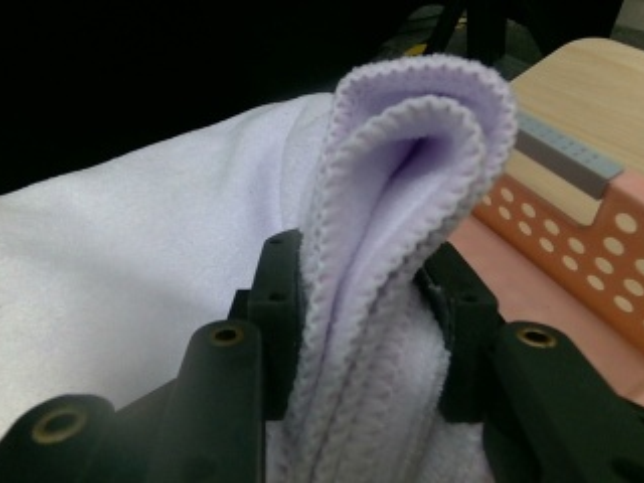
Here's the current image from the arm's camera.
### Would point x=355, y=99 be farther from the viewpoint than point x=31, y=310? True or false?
false

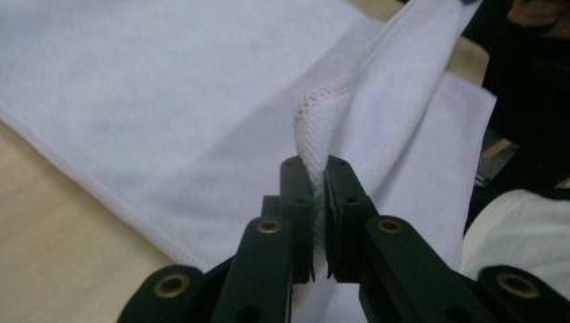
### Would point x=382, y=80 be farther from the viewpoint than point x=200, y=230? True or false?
true

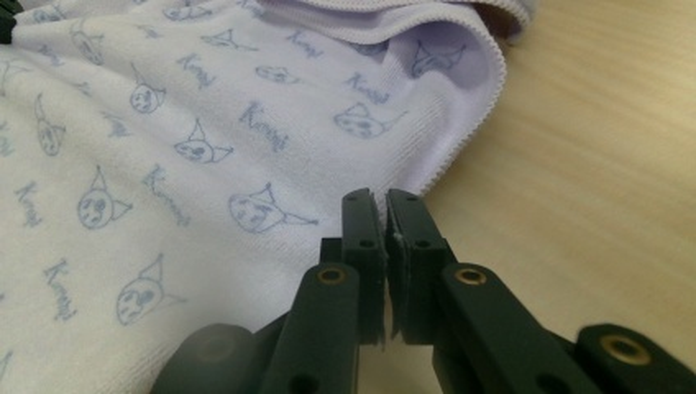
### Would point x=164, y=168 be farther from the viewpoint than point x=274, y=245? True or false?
true

